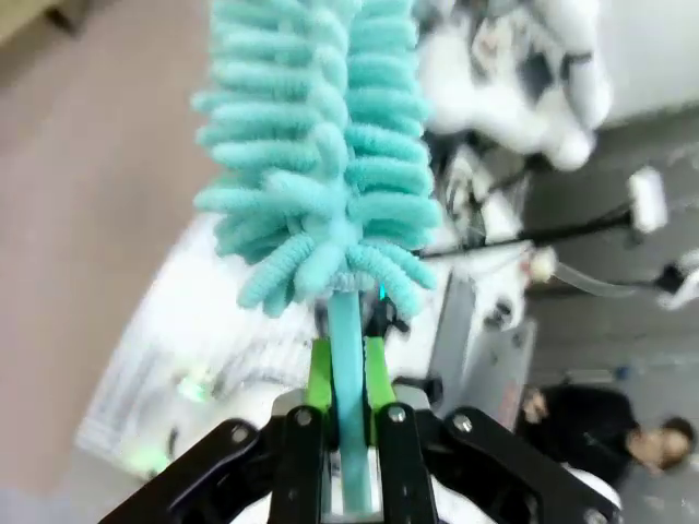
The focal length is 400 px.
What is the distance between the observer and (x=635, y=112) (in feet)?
9.825

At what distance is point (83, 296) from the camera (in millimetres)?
465

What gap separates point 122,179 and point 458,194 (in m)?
0.939

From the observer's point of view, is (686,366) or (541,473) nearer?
(541,473)

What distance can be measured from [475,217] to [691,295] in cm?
76.5

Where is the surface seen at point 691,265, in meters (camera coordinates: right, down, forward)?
(1.072, -0.006, 0.908)

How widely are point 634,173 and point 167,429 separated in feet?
12.082

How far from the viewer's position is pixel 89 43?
18.85 inches

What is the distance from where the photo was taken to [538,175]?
3602mm

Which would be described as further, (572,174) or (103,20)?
(572,174)

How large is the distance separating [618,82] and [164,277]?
4000mm

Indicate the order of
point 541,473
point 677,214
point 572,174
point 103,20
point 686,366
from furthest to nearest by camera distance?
point 572,174
point 677,214
point 686,366
point 103,20
point 541,473

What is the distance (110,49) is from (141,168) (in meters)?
0.230

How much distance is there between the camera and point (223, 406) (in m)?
0.707

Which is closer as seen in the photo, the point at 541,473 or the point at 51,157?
the point at 541,473

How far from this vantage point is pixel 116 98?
515 millimetres

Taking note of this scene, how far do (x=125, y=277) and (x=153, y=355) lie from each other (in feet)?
0.652

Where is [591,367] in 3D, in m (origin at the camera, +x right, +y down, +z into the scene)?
(1.592, 0.658, 2.222)

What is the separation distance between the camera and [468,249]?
0.579 meters

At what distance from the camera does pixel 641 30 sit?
2262mm

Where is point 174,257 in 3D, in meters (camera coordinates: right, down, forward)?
(-0.268, -0.016, 0.565)

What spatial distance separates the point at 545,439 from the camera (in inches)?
56.71

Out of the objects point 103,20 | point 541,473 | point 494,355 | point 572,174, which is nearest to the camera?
point 541,473
